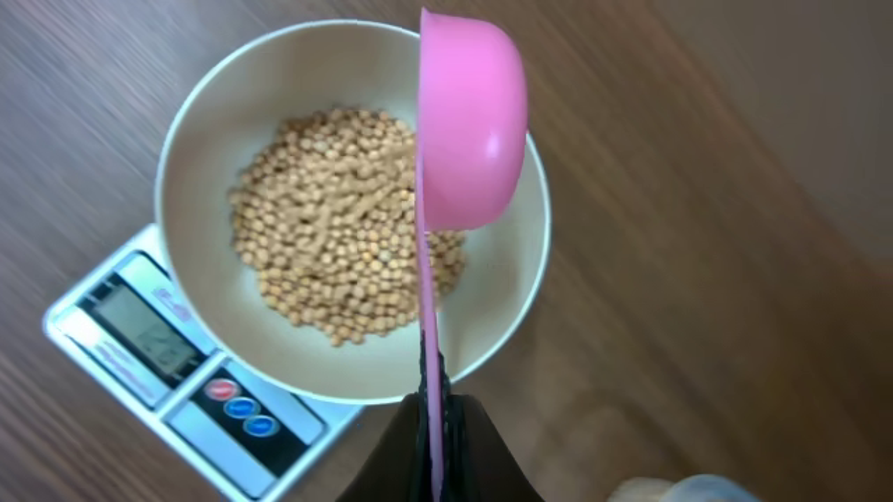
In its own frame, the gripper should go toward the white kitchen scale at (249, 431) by 10.5 cm to the left and 11.9 cm down.
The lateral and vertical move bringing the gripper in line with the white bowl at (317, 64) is 6.1 cm to the left and 6.2 cm up.
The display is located 21.7 cm from the end effector's fingertips.
